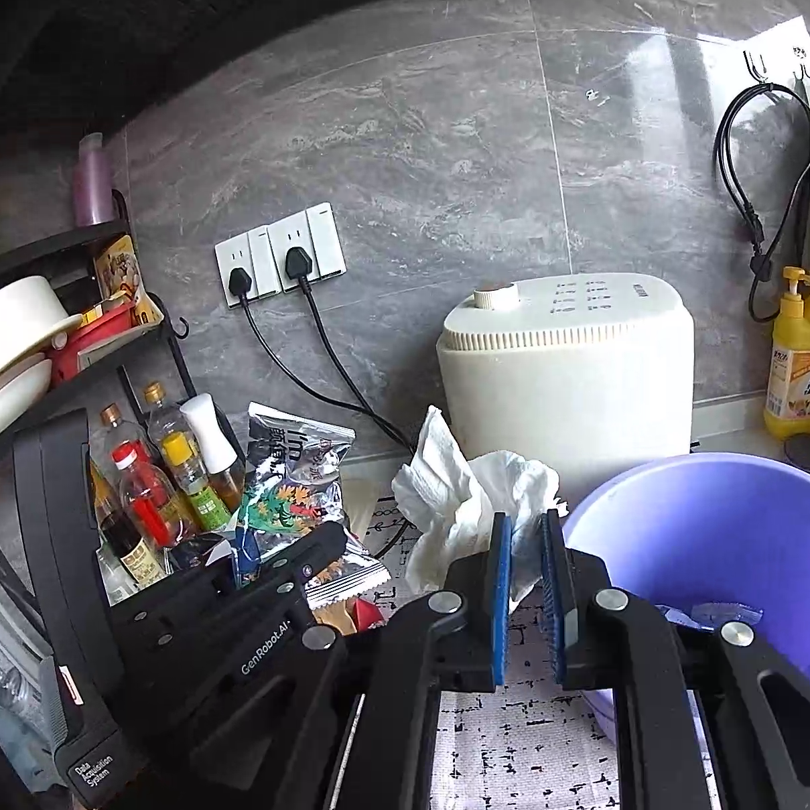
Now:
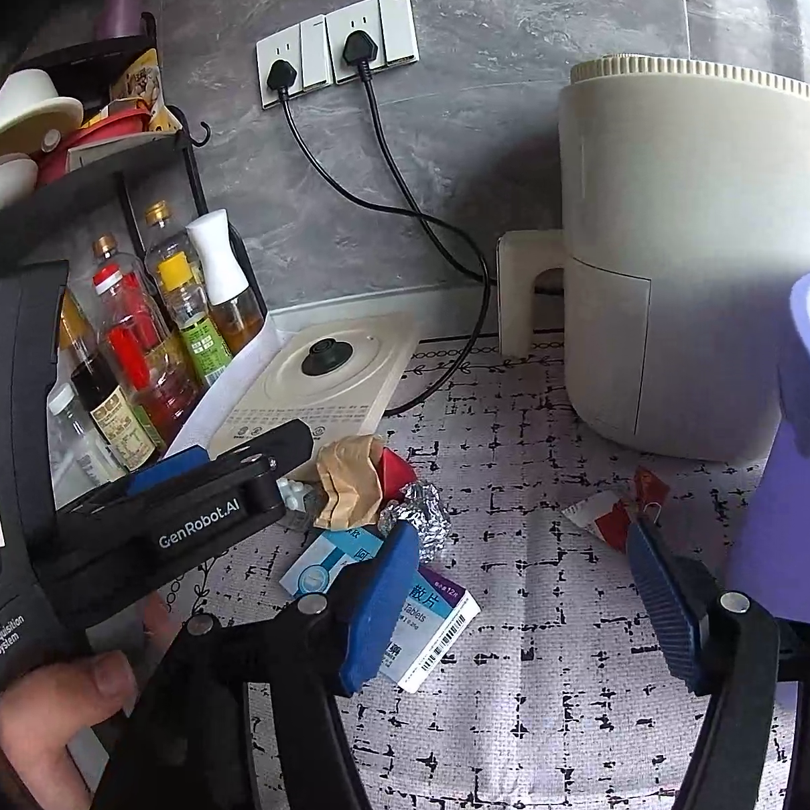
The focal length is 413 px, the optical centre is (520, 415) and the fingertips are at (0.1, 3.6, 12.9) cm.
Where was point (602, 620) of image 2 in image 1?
[507, 705]
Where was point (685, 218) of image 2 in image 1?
[527, 451]
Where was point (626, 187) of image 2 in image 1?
[485, 433]
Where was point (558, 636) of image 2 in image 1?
[477, 716]
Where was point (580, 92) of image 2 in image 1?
[447, 361]
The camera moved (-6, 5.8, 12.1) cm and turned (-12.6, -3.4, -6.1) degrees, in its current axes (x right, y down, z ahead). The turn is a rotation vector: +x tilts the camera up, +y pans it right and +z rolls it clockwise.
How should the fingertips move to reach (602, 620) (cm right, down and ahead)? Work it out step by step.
In image 1: (507, 705)
Lens distortion: too large to triangulate
Estimated depth ~ 20.3 cm
Right of the camera ~ 4.5 cm
Down from the camera ~ 11.2 cm
Offset = (right, down, depth) - fingertips = (4.5, 11.2, 20.3) - (0.1, 3.6, 12.9) = (4.4, 7.6, 7.4) cm
Between the fingers? no
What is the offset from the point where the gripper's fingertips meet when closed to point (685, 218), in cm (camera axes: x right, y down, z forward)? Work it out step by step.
In image 1: (527, 451)
Lens distortion: too large to triangulate
Estimated depth ~ 17.3 cm
Right of the camera ~ 8.0 cm
Down from the camera ~ -9.6 cm
Offset = (right, down, depth) - fingertips = (8.0, -9.6, 17.3) - (0.1, 3.6, 12.9) = (7.9, -13.2, 4.4) cm
Between the fingers? no
